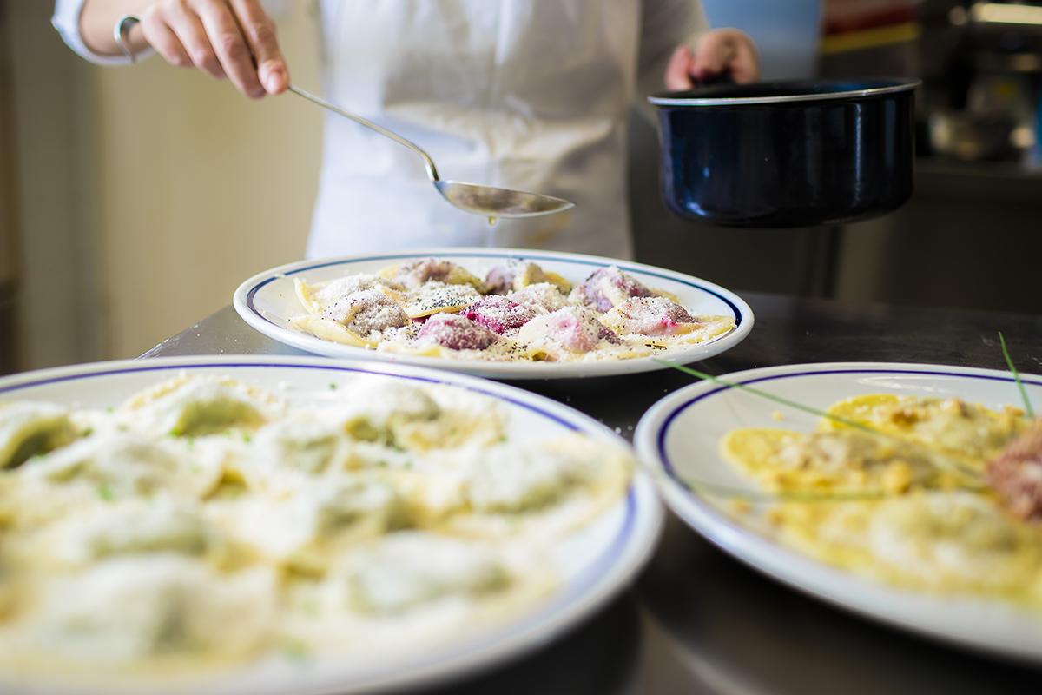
[request] The metal spoon seen at (448, 189) length? (in cm) Return JSON.
[reply] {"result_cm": 32.8}
[request] Calculate the distance from the metal spoon seen at (448, 189) to the black pot seen at (788, 152). (in cm) Return JSON.
[reply] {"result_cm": 24.3}
